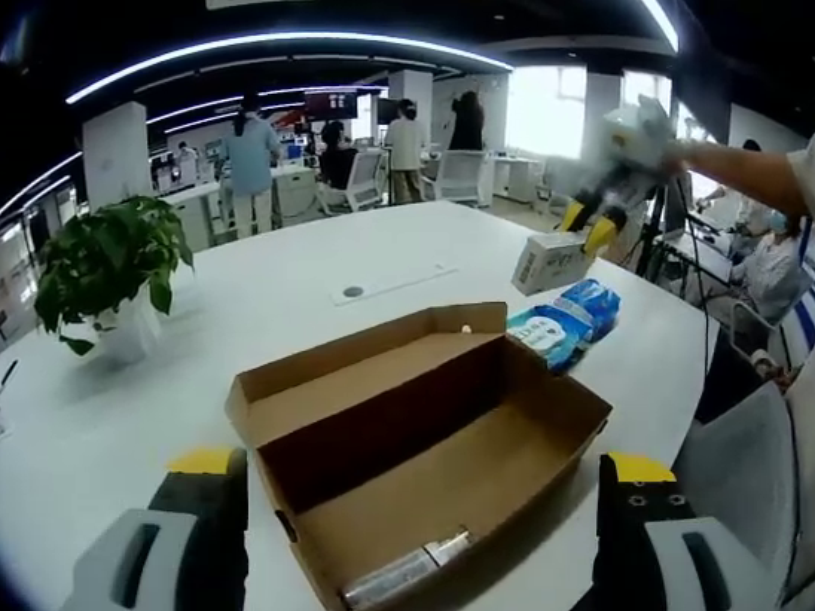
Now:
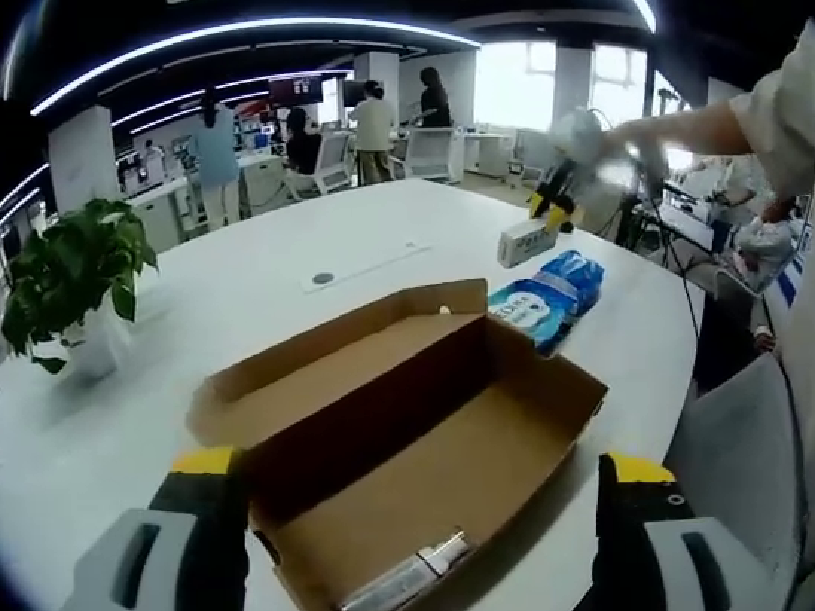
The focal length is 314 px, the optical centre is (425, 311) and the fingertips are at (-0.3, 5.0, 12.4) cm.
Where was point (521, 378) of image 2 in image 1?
[533, 395]
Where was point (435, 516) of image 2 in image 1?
[442, 515]
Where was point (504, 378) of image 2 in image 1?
[517, 394]
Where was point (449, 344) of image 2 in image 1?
[468, 359]
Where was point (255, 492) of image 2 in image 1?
[274, 481]
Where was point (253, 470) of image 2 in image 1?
[276, 460]
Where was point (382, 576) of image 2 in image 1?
[388, 565]
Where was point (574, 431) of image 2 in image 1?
[578, 444]
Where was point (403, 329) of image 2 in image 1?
[426, 344]
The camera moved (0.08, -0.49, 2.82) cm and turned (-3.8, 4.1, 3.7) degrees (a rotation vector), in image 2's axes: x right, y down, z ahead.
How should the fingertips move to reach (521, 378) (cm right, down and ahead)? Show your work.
In image 1: (533, 395)
Lens distortion: too large to triangulate
Estimated depth: about 32.0 cm
Right of the camera: about 10.2 cm
Down from the camera: about 7.2 cm
From the fingertips = (right, down, depth) - fingertips = (10.2, 7.2, 32.0) - (-0.3, 5.0, 12.4) = (10.5, 2.2, 19.6) cm
If I closed now, would that point be between the fingertips? no
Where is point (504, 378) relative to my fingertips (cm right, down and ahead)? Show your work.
In image 1: (517, 394)
Lens distortion: too large to triangulate
Estimated depth: about 34.1 cm
Right of the camera: about 8.9 cm
Down from the camera: about 7.6 cm
From the fingertips = (right, down, depth) - fingertips = (8.9, 7.6, 34.1) - (-0.3, 5.0, 12.4) = (9.2, 2.6, 21.7) cm
If I closed now, would that point be between the fingertips? no
